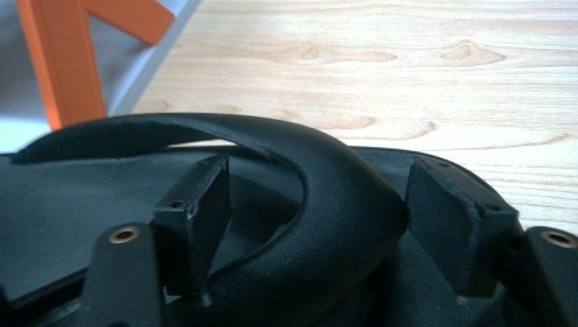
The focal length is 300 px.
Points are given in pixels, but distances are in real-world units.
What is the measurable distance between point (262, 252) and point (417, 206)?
51 millimetres

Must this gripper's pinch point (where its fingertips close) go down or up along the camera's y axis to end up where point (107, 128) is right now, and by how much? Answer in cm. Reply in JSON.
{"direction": "up", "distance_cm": 2.0}

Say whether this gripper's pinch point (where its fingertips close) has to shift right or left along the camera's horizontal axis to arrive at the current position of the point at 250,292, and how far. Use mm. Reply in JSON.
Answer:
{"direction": "left", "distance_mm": 18}

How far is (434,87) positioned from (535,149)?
0.06m

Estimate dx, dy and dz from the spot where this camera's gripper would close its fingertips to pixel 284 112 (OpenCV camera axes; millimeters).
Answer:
(-11, -38, 72)

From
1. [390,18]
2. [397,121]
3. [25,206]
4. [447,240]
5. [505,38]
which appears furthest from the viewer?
[390,18]

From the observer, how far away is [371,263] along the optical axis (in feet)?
0.27

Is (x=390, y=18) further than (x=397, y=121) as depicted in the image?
Yes

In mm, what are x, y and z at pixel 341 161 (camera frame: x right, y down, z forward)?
(16, -1, 88)

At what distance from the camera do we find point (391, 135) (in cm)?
16.7

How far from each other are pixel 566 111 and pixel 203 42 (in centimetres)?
24.0

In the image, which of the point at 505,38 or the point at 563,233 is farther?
the point at 505,38

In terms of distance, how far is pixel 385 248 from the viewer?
0.282 ft

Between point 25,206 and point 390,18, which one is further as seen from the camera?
point 390,18

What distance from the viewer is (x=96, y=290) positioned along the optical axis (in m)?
0.05

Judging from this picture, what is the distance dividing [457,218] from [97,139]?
136mm

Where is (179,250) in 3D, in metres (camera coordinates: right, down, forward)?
(-0.026, 0.021, 0.070)

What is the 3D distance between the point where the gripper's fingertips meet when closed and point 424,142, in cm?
8.5

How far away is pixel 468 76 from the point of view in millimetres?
184

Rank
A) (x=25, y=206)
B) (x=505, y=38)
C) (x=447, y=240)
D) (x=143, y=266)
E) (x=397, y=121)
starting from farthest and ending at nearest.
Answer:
(x=505, y=38)
(x=397, y=121)
(x=25, y=206)
(x=447, y=240)
(x=143, y=266)

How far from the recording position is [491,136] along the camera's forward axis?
15.9 centimetres

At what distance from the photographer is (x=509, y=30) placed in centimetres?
20.4

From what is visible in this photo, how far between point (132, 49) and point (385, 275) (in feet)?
0.75

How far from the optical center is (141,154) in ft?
0.47

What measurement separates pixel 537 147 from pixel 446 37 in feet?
0.32

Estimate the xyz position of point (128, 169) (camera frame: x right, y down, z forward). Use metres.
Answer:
(-0.077, 0.003, 0.143)

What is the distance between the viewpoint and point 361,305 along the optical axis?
3.89 inches
